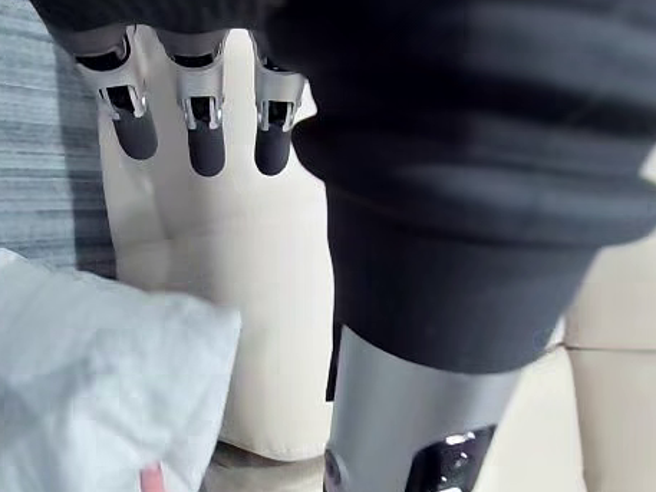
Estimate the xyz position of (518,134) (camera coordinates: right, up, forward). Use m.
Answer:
(0.027, 0.016, 0.063)

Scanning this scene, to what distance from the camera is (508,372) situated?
0.085 m

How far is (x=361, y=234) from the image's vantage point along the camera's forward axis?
0.245ft

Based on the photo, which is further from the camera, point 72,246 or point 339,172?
point 72,246

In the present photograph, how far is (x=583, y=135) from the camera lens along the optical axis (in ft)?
0.209

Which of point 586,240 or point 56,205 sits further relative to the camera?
point 56,205

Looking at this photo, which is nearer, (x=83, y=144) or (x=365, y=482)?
(x=365, y=482)

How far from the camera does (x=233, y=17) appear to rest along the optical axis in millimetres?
81

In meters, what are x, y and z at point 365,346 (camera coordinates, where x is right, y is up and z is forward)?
(0.007, -0.019, 0.083)

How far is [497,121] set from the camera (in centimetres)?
6.2

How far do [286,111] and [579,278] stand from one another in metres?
0.098

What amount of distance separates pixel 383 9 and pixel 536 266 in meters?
0.047

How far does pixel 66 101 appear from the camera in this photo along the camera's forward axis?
577 mm

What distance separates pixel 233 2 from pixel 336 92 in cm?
2.8

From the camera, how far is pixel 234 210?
0.382 meters

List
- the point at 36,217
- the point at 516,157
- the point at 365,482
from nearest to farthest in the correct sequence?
1. the point at 516,157
2. the point at 365,482
3. the point at 36,217

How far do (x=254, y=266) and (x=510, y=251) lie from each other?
31.6cm

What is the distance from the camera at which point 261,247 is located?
1.216 feet

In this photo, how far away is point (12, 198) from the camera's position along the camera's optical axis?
0.538 meters

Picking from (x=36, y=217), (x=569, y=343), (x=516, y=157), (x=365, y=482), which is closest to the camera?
(x=516, y=157)

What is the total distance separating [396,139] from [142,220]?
0.507 meters

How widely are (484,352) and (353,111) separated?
0.048 meters

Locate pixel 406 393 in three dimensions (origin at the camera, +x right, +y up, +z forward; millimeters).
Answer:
(14, -27, 84)
